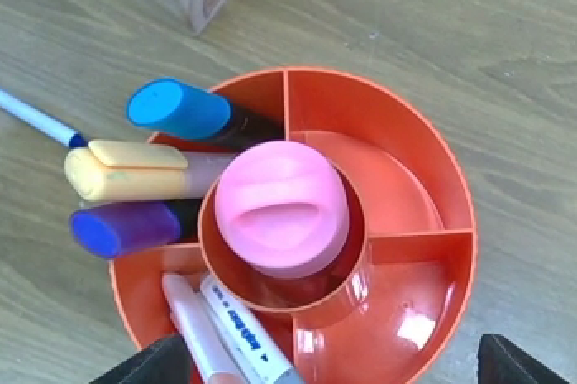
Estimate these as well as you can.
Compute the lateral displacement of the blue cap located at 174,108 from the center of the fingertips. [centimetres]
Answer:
For the blue cap located at 174,108: 5.8 cm left.
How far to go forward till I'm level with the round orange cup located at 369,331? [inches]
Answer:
About 4.4 in.
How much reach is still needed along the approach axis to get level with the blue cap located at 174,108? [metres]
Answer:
0.111 m more.
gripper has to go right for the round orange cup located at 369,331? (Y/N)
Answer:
Y
